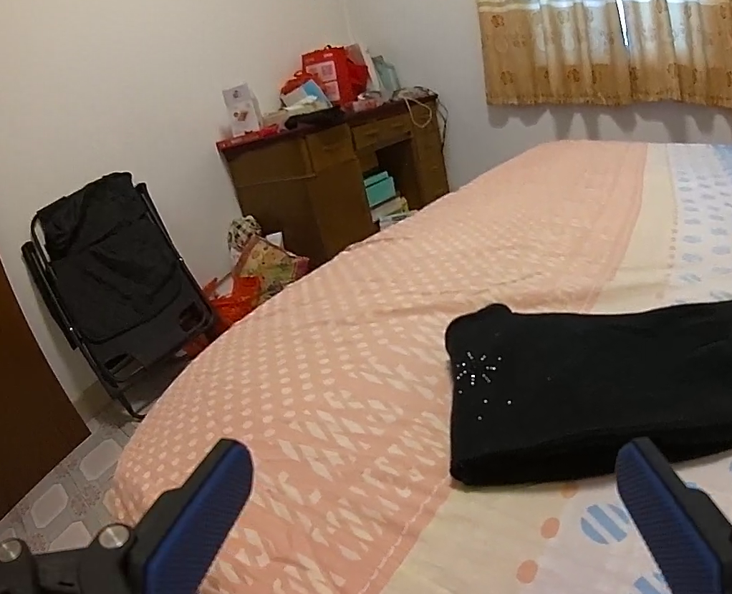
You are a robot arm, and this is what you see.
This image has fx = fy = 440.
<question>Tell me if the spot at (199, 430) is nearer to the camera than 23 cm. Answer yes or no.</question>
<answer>no</answer>
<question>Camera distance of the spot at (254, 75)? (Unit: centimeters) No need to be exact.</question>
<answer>Its depth is about 216 cm.</answer>
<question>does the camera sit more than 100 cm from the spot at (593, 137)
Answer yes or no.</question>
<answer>yes</answer>
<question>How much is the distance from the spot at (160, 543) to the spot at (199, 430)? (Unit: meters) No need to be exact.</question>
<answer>It comes to 0.35 m.</answer>
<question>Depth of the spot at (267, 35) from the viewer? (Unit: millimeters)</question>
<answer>It's roughly 2165 mm from the lens.</answer>
